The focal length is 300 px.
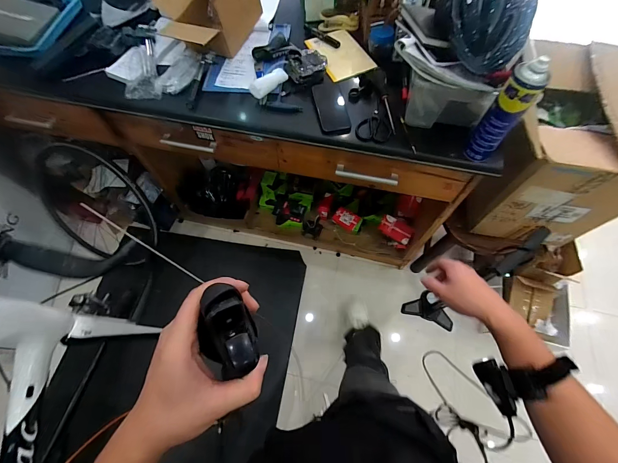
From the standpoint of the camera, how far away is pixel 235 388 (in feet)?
0.80

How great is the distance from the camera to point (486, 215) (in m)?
1.07

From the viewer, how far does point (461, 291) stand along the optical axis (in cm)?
44.5

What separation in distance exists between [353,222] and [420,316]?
1.854 feet

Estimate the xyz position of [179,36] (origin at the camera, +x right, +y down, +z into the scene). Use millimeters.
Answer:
(-409, -617, 934)

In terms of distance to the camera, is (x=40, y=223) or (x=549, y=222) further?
(x=40, y=223)

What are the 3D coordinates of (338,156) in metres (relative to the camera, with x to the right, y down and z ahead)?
(0.088, -0.226, 0.892)

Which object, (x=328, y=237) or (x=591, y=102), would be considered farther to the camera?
(x=328, y=237)

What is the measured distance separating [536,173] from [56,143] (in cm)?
179.9

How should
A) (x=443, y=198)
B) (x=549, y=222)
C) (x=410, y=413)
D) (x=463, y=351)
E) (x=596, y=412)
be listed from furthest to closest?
(x=463, y=351), (x=549, y=222), (x=443, y=198), (x=410, y=413), (x=596, y=412)

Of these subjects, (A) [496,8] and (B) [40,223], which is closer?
(A) [496,8]

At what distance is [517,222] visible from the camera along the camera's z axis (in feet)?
3.39

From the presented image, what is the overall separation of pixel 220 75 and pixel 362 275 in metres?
1.09

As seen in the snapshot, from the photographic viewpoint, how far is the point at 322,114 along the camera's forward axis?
0.81 metres

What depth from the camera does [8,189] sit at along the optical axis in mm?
1347

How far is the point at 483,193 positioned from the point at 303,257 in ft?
2.83

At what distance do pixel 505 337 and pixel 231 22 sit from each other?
39.65 inches

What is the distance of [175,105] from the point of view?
87.3 centimetres

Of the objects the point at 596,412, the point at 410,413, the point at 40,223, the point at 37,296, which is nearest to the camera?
the point at 596,412

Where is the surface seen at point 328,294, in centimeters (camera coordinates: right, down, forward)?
(10.1, 32.5, 153.2)

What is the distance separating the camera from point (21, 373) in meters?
0.59

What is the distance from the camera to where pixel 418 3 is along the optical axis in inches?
33.31

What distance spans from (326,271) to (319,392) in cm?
56.4
